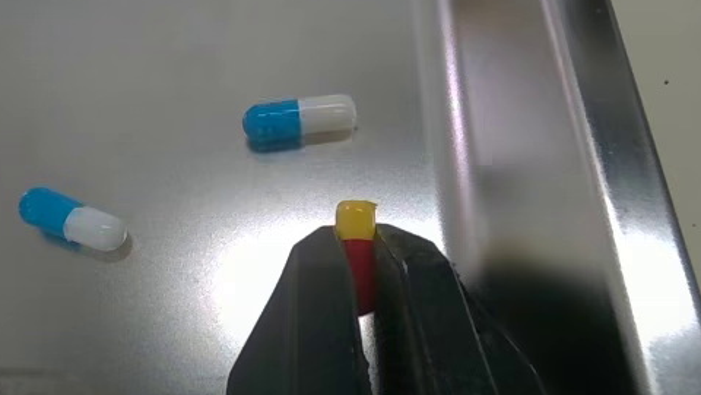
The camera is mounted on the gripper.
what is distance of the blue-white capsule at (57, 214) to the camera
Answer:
10 centimeters
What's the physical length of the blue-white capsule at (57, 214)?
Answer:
2 centimeters
